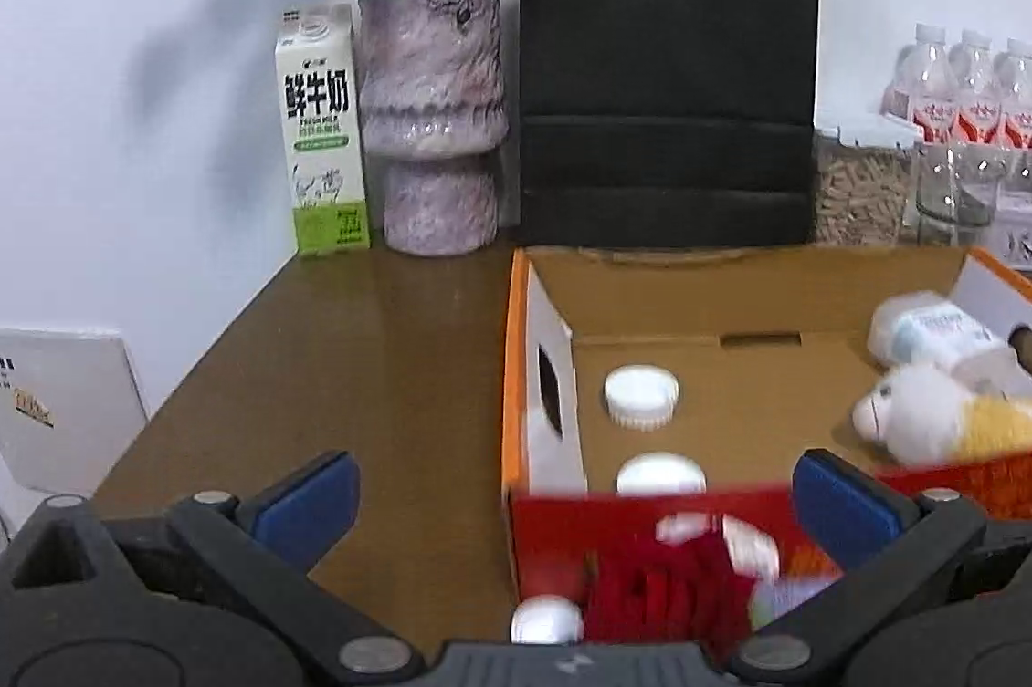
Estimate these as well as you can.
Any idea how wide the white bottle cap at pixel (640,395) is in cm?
4.2
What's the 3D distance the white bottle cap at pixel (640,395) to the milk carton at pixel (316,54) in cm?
41.7
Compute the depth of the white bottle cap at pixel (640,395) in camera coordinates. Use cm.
37.6
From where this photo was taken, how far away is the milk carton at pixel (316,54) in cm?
55.2
